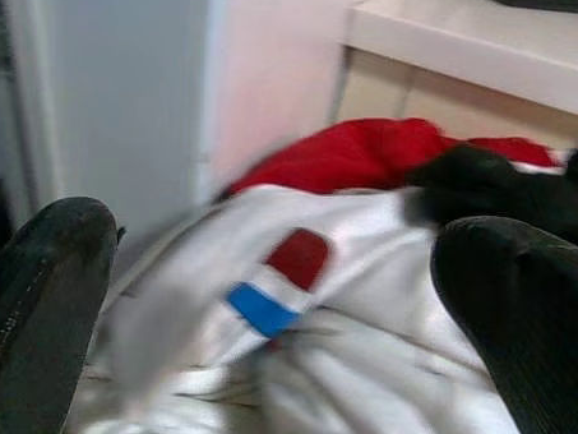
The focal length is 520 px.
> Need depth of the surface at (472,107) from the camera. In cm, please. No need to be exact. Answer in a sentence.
Looking through the camera, the surface at (472,107) is about 47 centimetres away.
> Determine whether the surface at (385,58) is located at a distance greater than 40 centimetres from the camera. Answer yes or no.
Yes
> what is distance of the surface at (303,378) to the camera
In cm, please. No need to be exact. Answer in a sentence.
In this image, the depth of the surface at (303,378) is roughly 21 centimetres.
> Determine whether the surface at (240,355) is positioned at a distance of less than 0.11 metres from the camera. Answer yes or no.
No
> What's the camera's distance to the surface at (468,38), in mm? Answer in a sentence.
The surface at (468,38) lies at roughly 435 millimetres from the camera.
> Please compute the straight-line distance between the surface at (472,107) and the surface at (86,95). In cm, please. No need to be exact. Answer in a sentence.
The segment joining the surface at (472,107) and the surface at (86,95) has a length of 33 centimetres.
